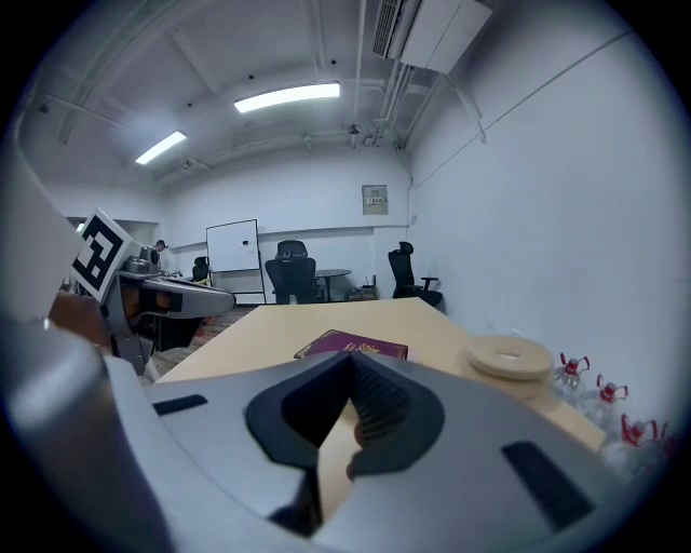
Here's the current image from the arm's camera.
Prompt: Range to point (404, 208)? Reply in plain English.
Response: Point (404, 208) lies at roughly 2.76 metres from the camera.

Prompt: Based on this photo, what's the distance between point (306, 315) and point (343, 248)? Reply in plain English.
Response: Going straight from point (306, 315) to point (343, 248) covers 2.23 metres.

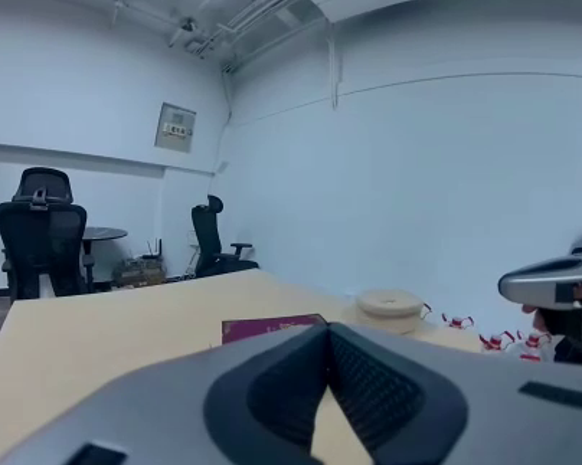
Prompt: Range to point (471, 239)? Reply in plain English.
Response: Point (471, 239) lies at roughly 1.07 metres from the camera.

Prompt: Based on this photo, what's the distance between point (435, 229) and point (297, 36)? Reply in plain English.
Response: Going straight from point (435, 229) to point (297, 36) covers 2.52 metres.

